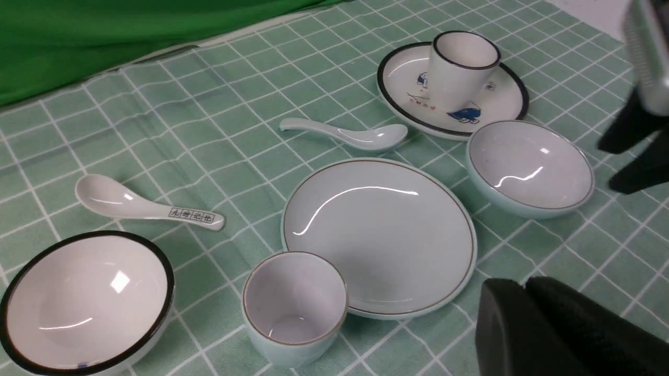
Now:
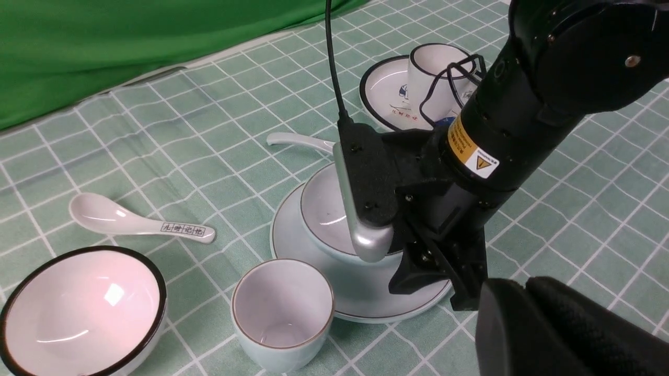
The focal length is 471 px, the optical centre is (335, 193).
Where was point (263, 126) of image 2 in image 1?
[276, 111]
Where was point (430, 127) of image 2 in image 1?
[449, 118]
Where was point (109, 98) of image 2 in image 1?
[118, 75]
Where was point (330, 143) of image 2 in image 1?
[345, 131]
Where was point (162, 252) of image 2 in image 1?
[170, 238]
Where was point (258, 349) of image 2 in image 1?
[267, 343]
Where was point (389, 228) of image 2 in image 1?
moved
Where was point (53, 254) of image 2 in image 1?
[58, 236]
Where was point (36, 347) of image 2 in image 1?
[38, 334]
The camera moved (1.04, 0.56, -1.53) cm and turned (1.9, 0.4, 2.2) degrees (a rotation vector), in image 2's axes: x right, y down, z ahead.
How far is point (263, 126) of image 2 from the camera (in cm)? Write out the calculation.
Match in image 1: (276, 111)
Lens distortion: small
With the camera's turn undone = (276, 111) rotated by (-1.9, -0.4, -2.2) degrees = (270, 129)
Shift in x = 270 - 263 = 7 px, too small to triangulate
Depth ≈ 58.0 cm
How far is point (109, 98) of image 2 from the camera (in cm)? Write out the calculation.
Match in image 1: (118, 75)
Lens distortion: small
With the camera's turn undone = (118, 75) rotated by (-1.9, -0.4, -2.2) degrees = (112, 100)
Shift in x = 112 - 109 = 3 px, too small to triangulate
Depth ≈ 58.2 cm
